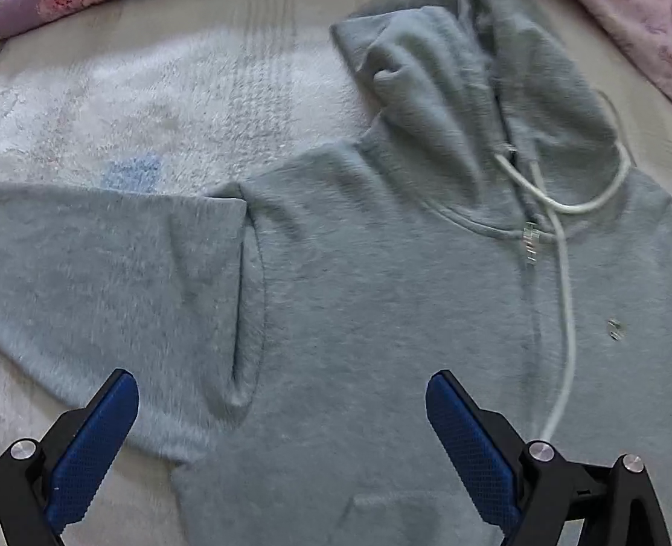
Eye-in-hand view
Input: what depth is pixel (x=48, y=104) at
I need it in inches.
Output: About 10.9 in from the camera.
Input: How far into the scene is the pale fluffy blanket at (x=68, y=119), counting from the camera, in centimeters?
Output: It's about 27.1 cm away.
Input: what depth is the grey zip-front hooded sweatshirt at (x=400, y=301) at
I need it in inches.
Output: Depth: 9.3 in.
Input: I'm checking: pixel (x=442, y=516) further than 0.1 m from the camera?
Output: Yes
